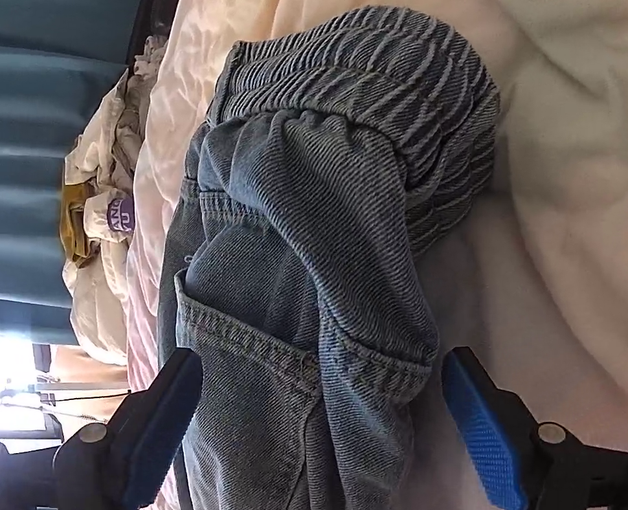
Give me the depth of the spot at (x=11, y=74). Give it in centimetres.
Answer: The camera's distance to the spot at (x=11, y=74) comes out to 100.9 cm.
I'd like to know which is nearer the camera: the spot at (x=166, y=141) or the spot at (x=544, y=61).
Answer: Looking at the spot at (x=166, y=141) and the spot at (x=544, y=61), what sits nearer the lens is the spot at (x=544, y=61).
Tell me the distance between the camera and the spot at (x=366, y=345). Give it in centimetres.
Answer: Along the camera's viewing axis, the spot at (x=366, y=345) is 10.1 cm out.
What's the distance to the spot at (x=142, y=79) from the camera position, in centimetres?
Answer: From the viewpoint of this photo, the spot at (x=142, y=79) is 93.7 cm away.
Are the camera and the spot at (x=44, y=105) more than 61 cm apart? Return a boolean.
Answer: True
